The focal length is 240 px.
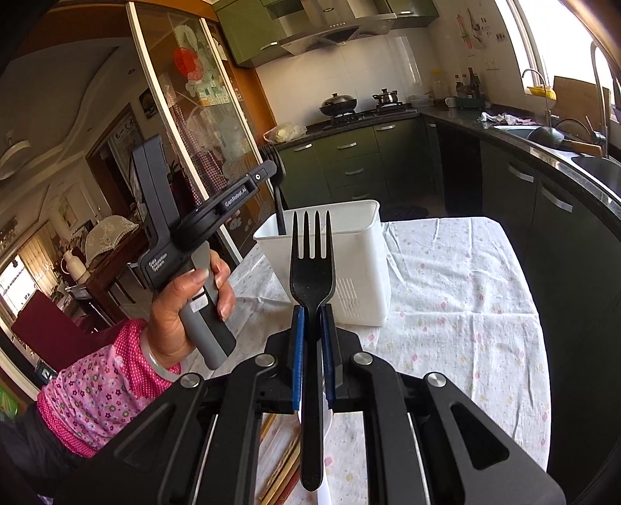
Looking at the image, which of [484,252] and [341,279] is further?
[484,252]

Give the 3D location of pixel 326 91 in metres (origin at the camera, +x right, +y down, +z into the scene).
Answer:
(0.168, -1.539, 1.843)

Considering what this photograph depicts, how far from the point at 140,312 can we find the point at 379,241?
2645 millimetres

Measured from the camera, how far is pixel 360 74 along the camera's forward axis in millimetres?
1683

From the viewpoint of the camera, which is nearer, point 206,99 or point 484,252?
point 484,252

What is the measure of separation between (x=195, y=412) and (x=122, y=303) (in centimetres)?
325.1

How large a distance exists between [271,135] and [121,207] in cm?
316.3

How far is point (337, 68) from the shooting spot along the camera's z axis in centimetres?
168.4

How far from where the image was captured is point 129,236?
58.76 inches

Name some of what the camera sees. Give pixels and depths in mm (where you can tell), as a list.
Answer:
- white spoon (324, 493)
- white plastic bin (349, 264): 245 mm
- table (466, 303): 274 mm

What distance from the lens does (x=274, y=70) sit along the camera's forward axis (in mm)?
1771

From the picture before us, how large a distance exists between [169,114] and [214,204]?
111.6 centimetres

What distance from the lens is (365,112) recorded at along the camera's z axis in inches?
69.10

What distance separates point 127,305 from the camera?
2252 millimetres

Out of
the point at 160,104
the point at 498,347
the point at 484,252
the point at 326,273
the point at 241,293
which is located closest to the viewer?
the point at 326,273

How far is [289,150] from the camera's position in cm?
175.5

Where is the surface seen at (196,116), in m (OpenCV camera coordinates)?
(-0.638, -0.800, 1.085)

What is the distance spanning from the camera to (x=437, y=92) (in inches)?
61.09
